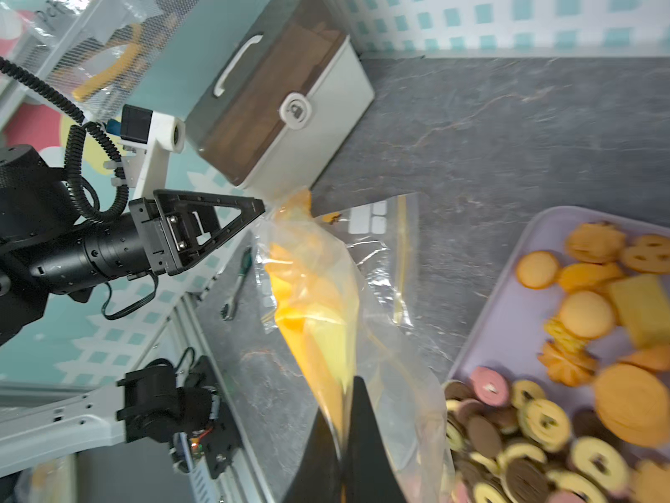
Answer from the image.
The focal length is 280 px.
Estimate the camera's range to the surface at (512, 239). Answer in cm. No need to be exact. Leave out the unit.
34
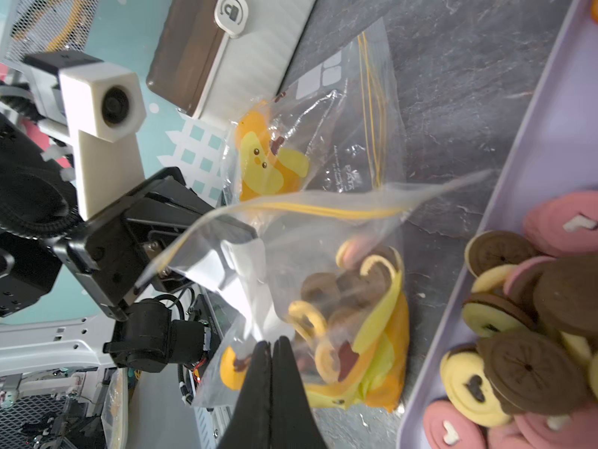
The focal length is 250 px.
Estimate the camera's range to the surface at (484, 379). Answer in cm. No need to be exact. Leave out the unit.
14
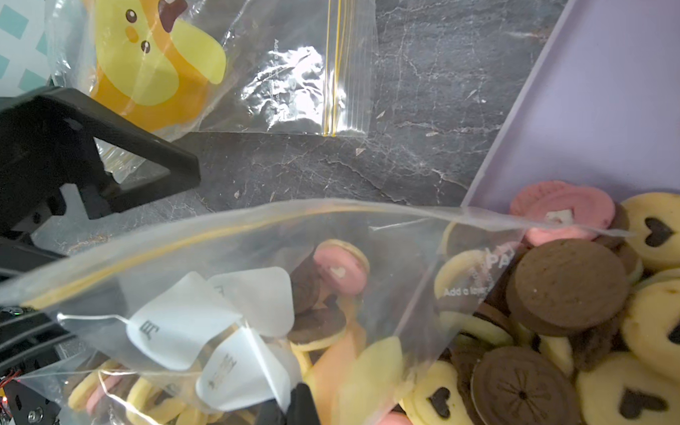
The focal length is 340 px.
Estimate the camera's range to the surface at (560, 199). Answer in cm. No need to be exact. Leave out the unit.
16
